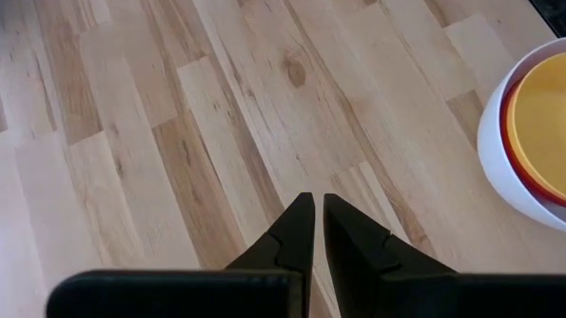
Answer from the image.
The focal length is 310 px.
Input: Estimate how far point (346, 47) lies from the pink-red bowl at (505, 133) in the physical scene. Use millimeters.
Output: 165 mm
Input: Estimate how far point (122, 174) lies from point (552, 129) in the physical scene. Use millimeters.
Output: 392 mm
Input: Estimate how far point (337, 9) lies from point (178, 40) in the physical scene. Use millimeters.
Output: 172 mm
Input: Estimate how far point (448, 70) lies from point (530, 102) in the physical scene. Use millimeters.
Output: 75 mm
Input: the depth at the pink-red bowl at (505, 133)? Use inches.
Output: 8.9 in
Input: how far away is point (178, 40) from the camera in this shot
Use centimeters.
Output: 32.9 cm
